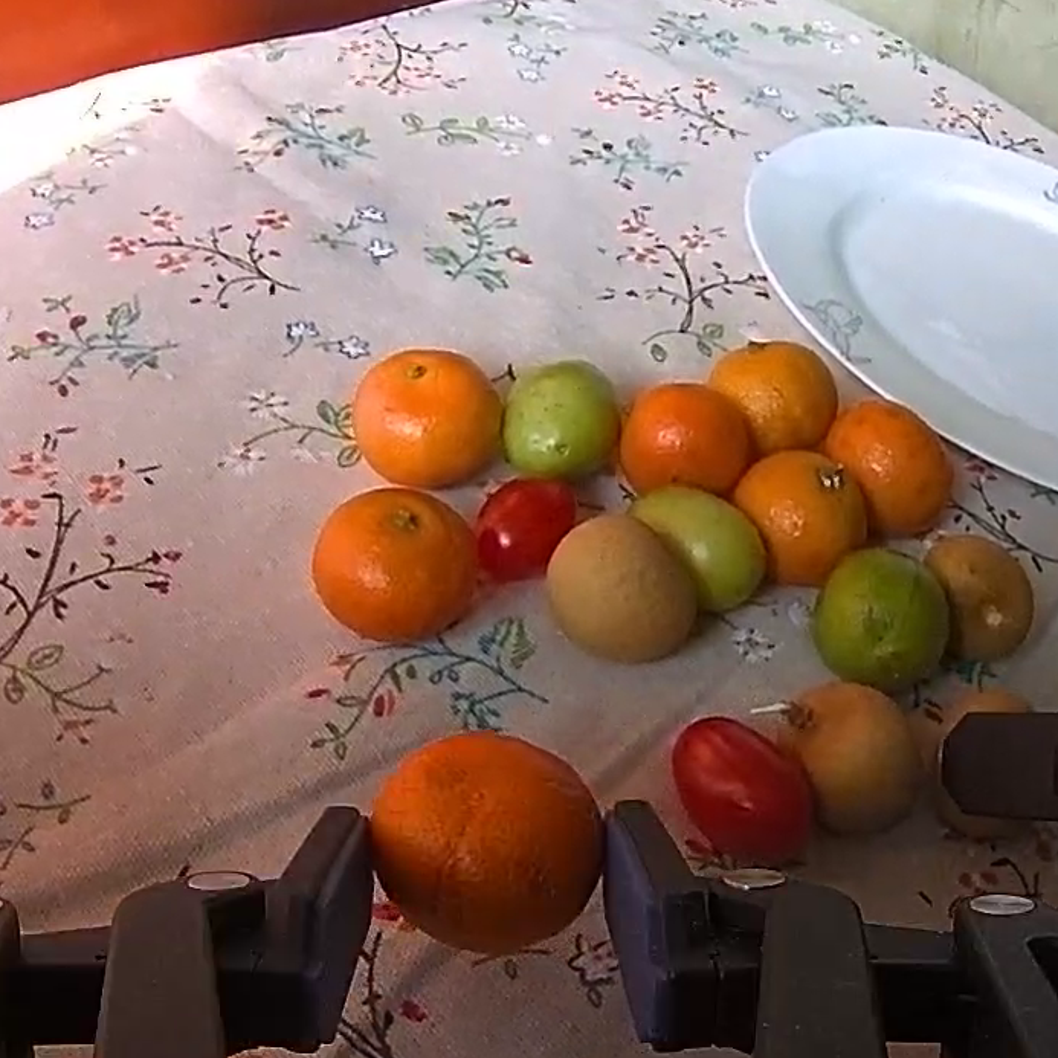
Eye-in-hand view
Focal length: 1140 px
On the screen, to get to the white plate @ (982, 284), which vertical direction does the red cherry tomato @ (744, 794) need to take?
up
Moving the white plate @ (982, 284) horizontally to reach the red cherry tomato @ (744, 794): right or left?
left
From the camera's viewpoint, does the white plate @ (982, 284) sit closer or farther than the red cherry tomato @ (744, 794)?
farther
